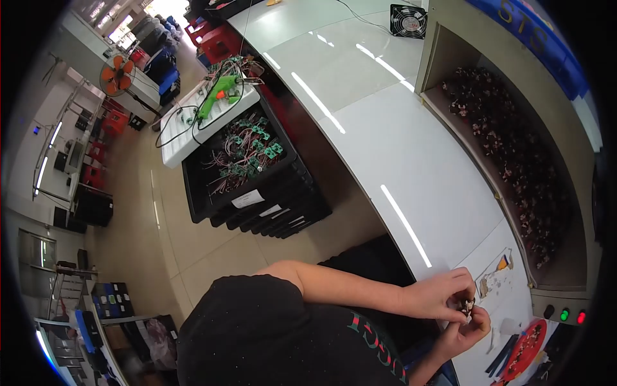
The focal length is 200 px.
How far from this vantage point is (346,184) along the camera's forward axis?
0.996 metres

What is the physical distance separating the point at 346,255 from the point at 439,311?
291 mm

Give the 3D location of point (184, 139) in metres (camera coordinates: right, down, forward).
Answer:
(-0.362, -0.176, 0.489)

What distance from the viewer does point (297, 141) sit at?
1125 mm

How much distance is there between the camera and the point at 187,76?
5.689ft

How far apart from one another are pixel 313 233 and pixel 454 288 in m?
0.877

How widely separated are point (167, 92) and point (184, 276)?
2.113 meters

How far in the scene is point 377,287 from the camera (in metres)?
0.275

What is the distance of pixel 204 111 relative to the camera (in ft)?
1.502

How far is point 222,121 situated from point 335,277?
469 millimetres

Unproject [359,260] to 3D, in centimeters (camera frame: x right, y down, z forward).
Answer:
(12.3, 14.2, 42.9)

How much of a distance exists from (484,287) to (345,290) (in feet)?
0.926

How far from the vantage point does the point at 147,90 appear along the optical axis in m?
1.403

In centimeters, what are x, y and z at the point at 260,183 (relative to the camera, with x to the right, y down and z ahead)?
(-10.6, -3.4, 44.5)

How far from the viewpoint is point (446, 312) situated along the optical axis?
202 mm

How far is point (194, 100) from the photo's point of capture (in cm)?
52.7

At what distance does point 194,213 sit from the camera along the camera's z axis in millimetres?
445
